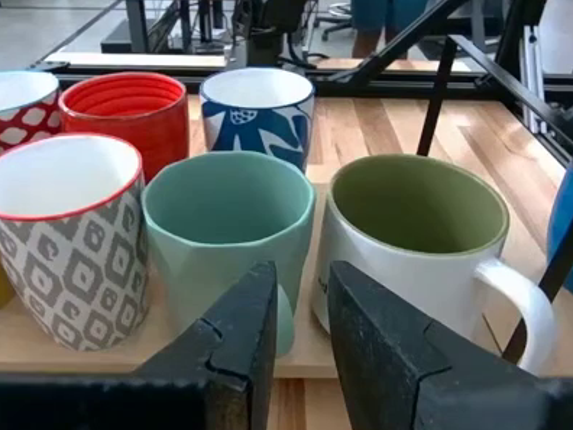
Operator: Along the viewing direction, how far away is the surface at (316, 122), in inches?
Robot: 25.9 in.
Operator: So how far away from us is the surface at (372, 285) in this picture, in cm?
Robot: 9.1 cm.
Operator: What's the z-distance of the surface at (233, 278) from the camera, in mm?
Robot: 218 mm.
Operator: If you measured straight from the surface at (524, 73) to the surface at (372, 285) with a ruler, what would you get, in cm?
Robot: 72.4 cm.
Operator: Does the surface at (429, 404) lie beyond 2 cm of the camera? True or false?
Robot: True.
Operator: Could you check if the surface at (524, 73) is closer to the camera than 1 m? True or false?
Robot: True.
